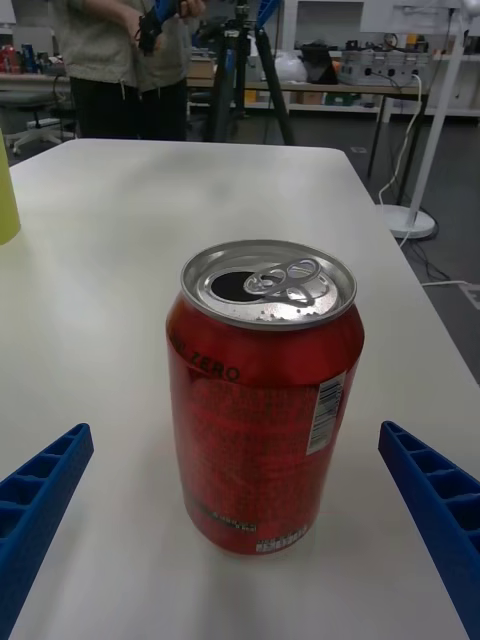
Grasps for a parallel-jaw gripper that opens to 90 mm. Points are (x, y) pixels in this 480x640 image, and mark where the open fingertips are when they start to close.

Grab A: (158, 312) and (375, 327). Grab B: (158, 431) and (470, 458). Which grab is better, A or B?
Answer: A

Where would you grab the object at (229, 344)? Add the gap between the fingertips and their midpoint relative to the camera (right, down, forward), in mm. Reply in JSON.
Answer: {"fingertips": [[140, 348], [388, 366]], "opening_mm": 88, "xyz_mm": [8, 12, 139]}

